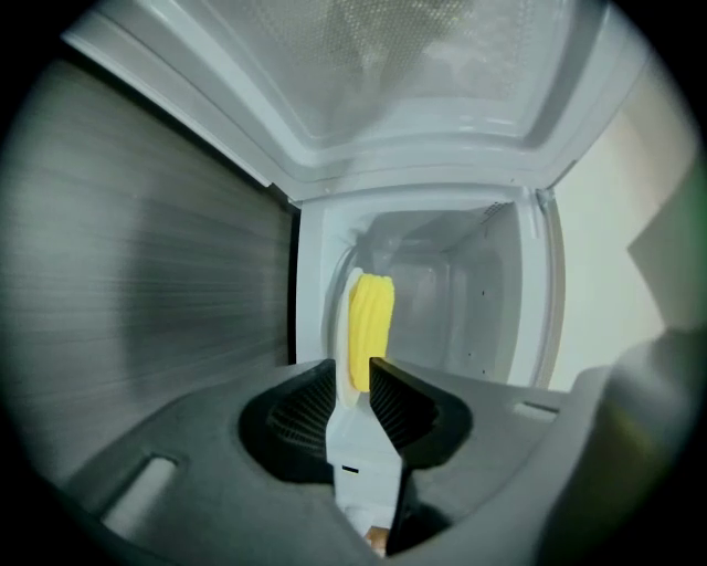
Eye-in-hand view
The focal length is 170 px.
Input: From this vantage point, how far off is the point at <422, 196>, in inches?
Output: About 5.0 in
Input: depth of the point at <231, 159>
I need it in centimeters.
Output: About 9.0 cm
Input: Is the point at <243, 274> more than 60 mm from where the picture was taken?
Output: Yes
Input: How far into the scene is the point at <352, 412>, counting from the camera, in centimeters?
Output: About 20.5 cm
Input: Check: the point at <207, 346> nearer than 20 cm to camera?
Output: Yes
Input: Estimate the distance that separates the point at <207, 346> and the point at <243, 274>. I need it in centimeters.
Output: About 6.2 cm
